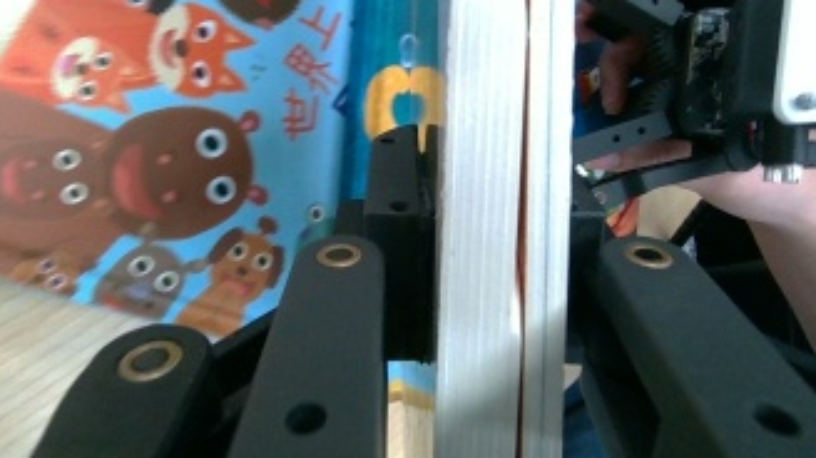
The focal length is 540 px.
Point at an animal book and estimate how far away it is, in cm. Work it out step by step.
Location: (133, 185)
Edges: (19, 28), (345, 118)
Size in pixels = √((345 - 19)² + (118 - 28)²) = 338 px
True size ≈ 10.5 cm
Depth = focal length × true size / size in pixels = 540 × 10.5 / 338 = 16.8 cm
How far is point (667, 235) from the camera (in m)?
0.421
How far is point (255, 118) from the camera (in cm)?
18.7
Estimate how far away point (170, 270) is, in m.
0.172
